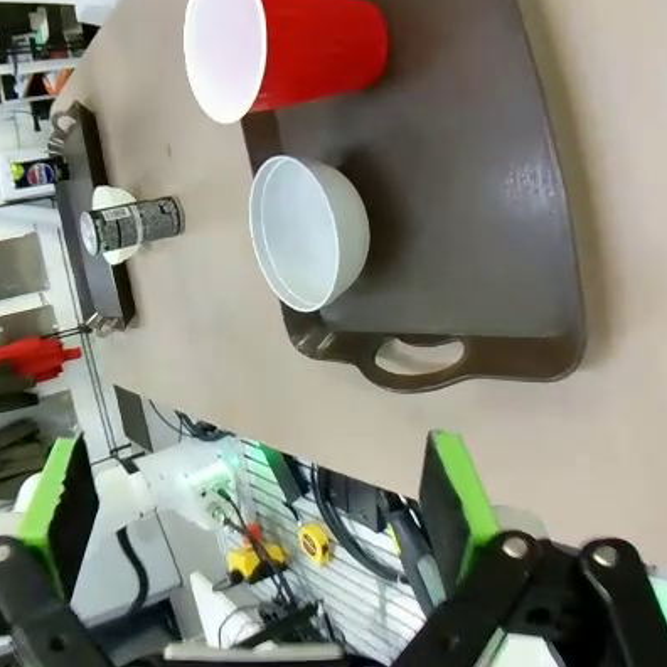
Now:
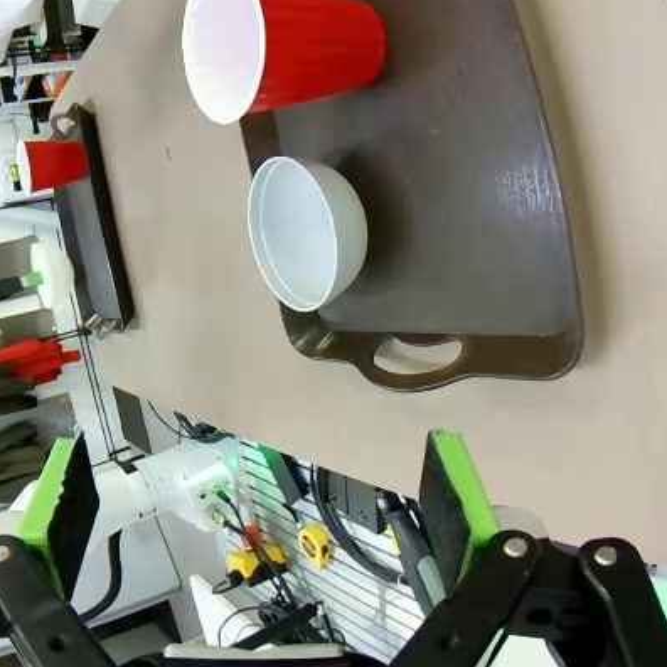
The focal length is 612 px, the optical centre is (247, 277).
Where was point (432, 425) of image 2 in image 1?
[432, 425]
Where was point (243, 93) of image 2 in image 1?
[244, 92]
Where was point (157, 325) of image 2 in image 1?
[158, 324]
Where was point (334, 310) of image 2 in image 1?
[335, 311]
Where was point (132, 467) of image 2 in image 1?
[132, 465]
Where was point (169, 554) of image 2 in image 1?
[170, 552]
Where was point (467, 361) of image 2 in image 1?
[469, 362]
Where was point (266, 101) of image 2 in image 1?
[268, 101]
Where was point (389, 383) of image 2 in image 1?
[390, 383]
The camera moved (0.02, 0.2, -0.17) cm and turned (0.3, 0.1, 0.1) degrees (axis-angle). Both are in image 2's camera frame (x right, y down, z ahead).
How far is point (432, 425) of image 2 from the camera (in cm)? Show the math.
Same point in image 1: (432, 425)
Lens distortion: too large to triangulate
Depth ≈ 42.9 cm
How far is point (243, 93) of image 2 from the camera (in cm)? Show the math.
Same point in image 1: (244, 92)
Lens distortion: small
Without the rotation = (244, 92) rotated by (-0.3, -0.1, -0.1) degrees = (243, 95)
Shift in y = 95 - 93 = 2 px, too small to triangulate
Depth ≈ 35.7 cm
